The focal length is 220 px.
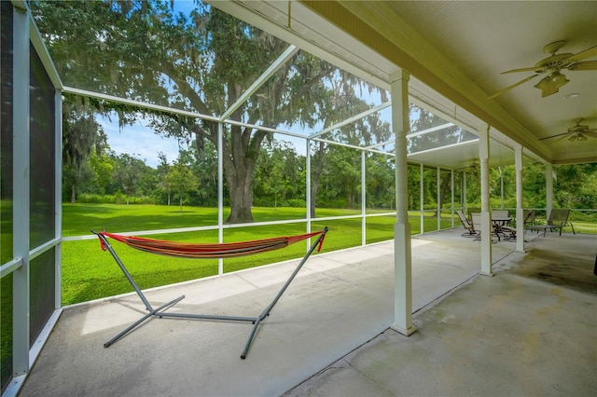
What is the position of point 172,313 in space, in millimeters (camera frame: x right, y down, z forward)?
(-1369, 1248, 2430)

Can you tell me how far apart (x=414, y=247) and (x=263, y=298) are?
476cm

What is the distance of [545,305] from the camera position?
265 centimetres

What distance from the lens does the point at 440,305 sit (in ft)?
8.86

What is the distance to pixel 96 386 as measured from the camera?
1.54 metres

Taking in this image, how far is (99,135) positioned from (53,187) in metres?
3.16

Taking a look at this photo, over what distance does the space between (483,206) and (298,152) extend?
220 inches

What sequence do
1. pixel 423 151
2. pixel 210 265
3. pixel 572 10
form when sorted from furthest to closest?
pixel 423 151, pixel 210 265, pixel 572 10

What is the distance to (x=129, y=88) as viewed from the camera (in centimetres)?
263

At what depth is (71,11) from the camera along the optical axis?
6.05 feet

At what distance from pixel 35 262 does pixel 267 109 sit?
119 inches

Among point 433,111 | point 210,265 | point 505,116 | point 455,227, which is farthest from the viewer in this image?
point 455,227

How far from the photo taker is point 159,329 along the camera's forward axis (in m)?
2.23

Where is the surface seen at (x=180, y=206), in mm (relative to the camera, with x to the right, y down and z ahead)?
(-3668, 246, 6973)

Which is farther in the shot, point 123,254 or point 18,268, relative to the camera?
point 123,254

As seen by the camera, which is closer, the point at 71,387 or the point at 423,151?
the point at 71,387

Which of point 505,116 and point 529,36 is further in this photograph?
point 505,116

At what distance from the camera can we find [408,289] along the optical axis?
2189 mm

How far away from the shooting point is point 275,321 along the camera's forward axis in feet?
7.70

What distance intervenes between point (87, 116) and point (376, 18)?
173 inches

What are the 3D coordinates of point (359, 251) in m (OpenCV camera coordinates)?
(1.52, 1.31, 5.59)

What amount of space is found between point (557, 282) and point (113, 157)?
9071 mm

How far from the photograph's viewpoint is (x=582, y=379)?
1.57m
